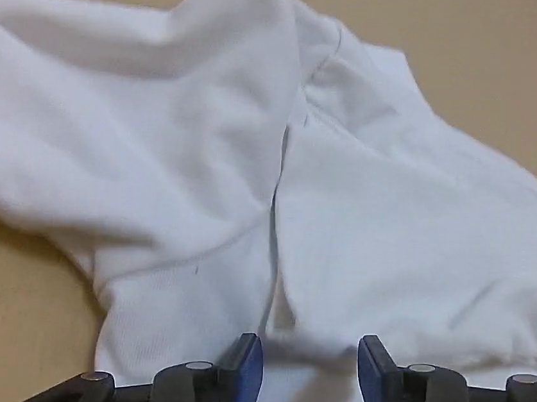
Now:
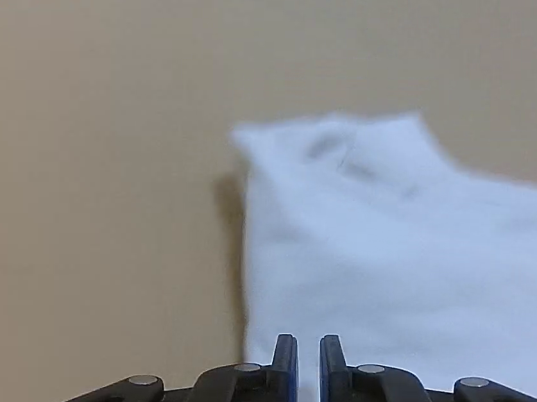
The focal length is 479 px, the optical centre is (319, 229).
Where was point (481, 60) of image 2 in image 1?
[476, 37]
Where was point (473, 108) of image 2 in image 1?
[461, 72]
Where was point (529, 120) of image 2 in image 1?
[510, 102]
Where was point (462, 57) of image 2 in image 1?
[459, 27]
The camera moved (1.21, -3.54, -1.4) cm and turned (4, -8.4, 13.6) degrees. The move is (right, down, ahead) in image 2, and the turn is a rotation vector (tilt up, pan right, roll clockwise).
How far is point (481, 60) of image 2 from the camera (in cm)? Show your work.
Match in image 1: (476, 37)
Lens distortion: too large to triangulate
Depth by eye ≈ 45.0 cm
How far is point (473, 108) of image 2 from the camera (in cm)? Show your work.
Match in image 1: (461, 72)
Lens distortion: too large to triangulate
Depth by eye ≈ 38.0 cm
